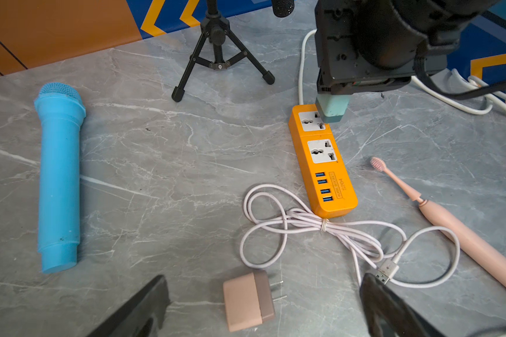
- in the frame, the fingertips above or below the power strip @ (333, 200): below
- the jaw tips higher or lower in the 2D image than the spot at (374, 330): higher
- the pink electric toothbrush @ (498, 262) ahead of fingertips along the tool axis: 10 cm
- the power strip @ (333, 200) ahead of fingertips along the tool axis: 14 cm
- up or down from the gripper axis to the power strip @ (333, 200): down
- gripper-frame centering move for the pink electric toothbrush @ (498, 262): right: 27 cm, down: 10 cm
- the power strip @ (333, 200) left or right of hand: right
